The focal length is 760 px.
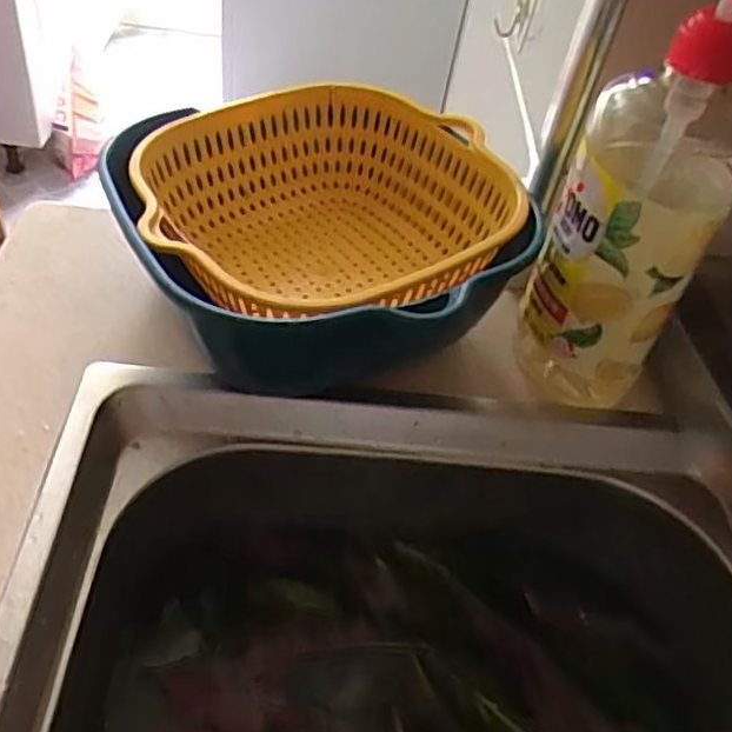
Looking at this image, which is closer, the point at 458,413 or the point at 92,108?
the point at 458,413

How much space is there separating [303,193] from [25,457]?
29.4 cm

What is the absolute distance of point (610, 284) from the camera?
0.432 metres

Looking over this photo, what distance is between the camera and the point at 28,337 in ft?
1.594

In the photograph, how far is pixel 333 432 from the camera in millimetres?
479

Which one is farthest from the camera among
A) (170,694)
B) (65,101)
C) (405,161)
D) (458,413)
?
(65,101)

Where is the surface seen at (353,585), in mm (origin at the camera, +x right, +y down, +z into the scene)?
(-9, 147, 518)

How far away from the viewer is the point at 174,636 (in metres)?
0.471

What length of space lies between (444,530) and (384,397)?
0.115 metres

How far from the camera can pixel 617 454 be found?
49.2 cm

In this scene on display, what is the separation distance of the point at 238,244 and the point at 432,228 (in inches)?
5.79

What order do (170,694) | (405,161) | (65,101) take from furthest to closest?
1. (65,101)
2. (405,161)
3. (170,694)

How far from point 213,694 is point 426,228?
34.8 centimetres

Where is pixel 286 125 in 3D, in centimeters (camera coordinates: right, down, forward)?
(-6.2, -18.8, 57.7)

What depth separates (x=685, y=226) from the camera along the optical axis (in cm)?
39.9

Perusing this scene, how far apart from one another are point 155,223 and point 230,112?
155mm

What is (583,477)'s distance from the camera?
0.498m

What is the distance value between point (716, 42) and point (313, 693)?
41.5 cm

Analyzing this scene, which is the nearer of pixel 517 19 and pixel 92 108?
pixel 517 19

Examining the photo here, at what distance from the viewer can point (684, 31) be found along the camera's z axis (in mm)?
375

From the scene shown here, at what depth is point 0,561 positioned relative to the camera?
0.378m

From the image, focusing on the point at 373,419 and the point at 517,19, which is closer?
the point at 373,419

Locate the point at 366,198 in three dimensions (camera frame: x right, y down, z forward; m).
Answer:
(0.000, -0.135, 0.603)
